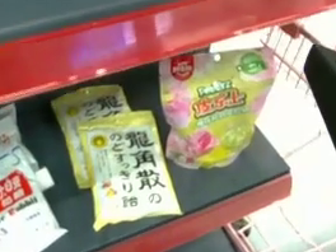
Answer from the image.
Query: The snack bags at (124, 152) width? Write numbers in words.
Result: one hundred sixteen millimetres
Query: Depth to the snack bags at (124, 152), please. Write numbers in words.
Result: six hundred seventy-nine millimetres
